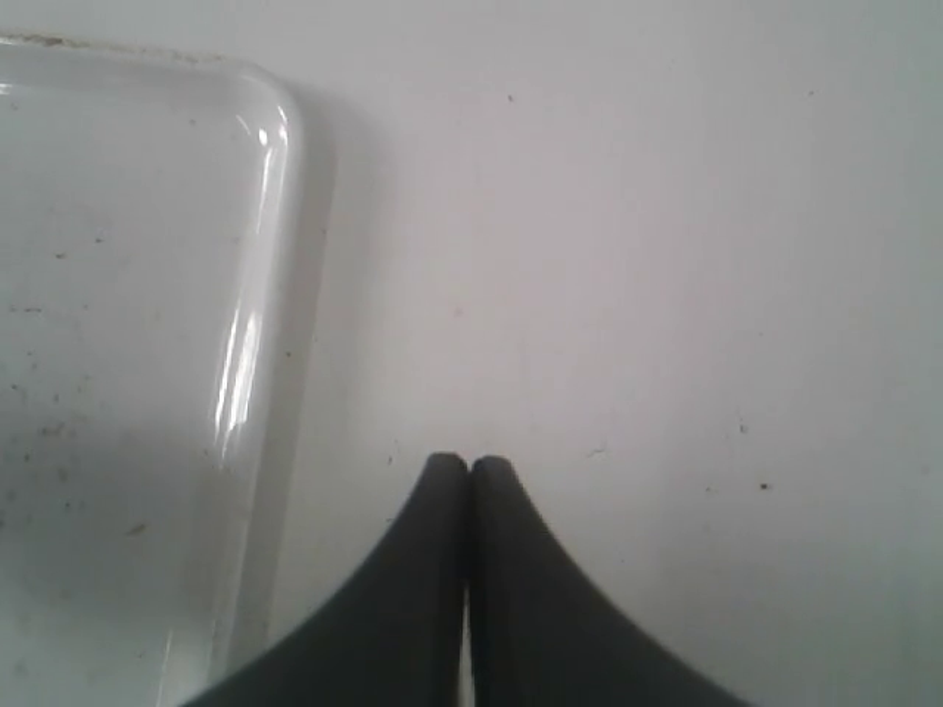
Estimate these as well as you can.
Input: Lateral offset direction of the tray @ (149, 162) relative to the TCP: left or right? Answer in a sentence.
Output: I'd say left.
Input: Report the tray @ (149, 162)'s offset above or below the gripper's aim line in the gripper frame. Measure in millimeters. Tell me briefly.
Output: Should be 37mm up.
Input: How far must the end effector move forward until its tips are level with the tray @ (149, 162)? Measure in millimeters. Tell me briefly.
Output: About 146mm, forward only.
